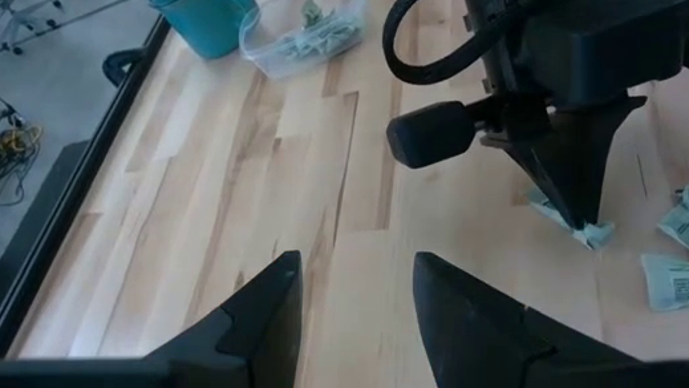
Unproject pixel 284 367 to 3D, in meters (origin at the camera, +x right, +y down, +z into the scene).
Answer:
(-0.011, 0.033, 0.080)

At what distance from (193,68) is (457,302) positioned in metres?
0.58

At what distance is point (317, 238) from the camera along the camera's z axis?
35.3 cm

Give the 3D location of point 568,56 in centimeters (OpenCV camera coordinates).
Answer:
(9.5, -5.8, 18.7)

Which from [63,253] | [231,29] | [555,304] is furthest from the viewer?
[231,29]

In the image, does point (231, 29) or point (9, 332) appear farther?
point (231, 29)

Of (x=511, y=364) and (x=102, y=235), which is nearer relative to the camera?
(x=511, y=364)

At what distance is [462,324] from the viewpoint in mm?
79

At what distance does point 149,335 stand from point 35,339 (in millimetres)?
156

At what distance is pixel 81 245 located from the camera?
0.47 m

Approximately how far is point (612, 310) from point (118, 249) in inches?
17.15

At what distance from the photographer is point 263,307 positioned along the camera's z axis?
74 millimetres

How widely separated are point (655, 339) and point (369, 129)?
0.25 m

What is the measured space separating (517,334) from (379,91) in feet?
1.21

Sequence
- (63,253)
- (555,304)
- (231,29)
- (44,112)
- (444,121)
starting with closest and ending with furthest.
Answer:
(444,121)
(555,304)
(63,253)
(231,29)
(44,112)

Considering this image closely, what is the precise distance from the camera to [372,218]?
13.49 inches

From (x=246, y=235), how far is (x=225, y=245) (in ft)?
0.07

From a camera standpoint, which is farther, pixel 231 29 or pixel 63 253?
pixel 231 29

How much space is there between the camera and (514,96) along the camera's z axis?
241mm

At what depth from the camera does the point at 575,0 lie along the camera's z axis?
212 mm

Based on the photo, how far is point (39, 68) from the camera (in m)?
3.09

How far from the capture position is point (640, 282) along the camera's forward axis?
252 millimetres

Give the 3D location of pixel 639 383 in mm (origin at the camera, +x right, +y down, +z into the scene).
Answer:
(28, 18, 42)
